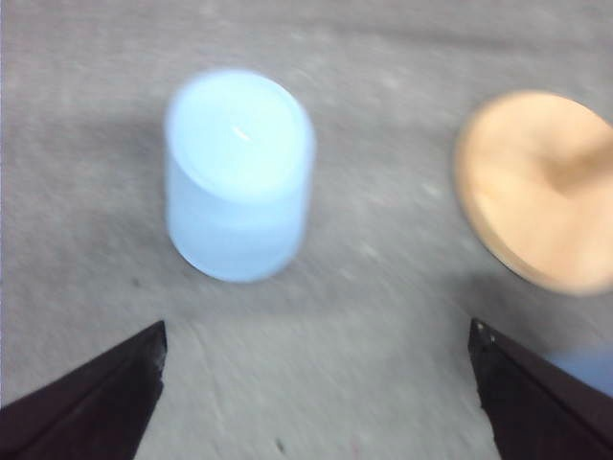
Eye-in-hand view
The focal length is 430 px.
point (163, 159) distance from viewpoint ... 283 mm
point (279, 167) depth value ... 180 mm
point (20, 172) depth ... 263 mm
